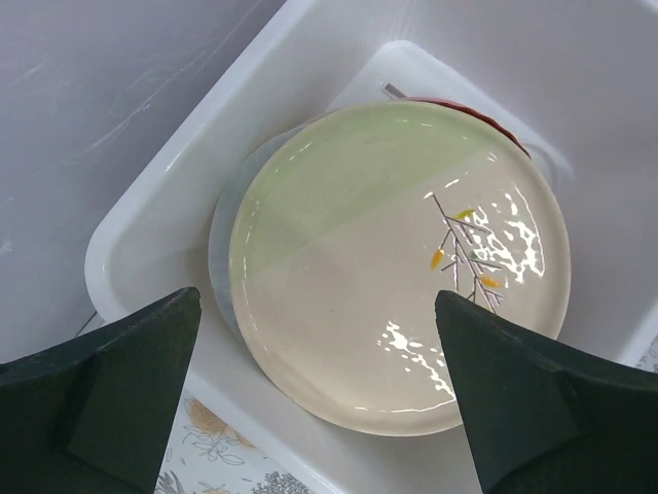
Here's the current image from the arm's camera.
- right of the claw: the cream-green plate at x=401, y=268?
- yes
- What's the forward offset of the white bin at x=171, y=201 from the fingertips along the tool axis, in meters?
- 0.090 meters
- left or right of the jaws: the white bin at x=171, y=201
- left
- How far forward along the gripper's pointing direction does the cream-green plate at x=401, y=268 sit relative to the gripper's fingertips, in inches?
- 2.9 inches
